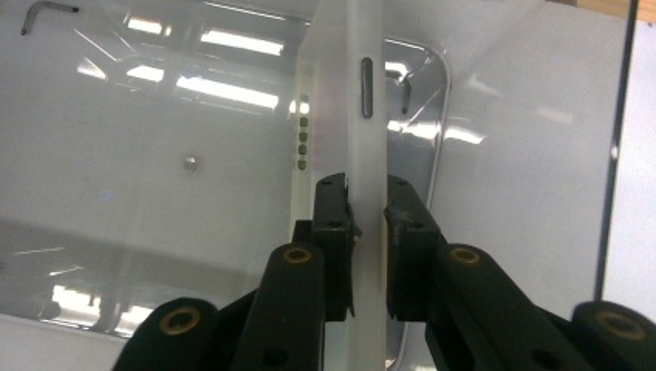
[request] Estimate the camera's range to the spot at column 580, row 243. Answer in m. Tell me briefly.
[reply] Close to 0.161 m.
[request] Which of the spot at column 454, row 104 and the spot at column 638, row 340 is at the greater distance from the camera? Tell me briefly.
[reply] It's the spot at column 454, row 104.
[request] From the camera, how far is the spot at column 27, row 200 in m? Tell me briefly.
[reply] The spot at column 27, row 200 sits about 0.154 m away.
[request] How far from the camera would you say the spot at column 39, row 90 is in m? Tell me briefly.
[reply] The depth is 0.159 m.
[request] Am I right that the spot at column 557, row 252 is closer to the camera than the spot at column 409, row 316, or not? Yes or no?
[reply] No
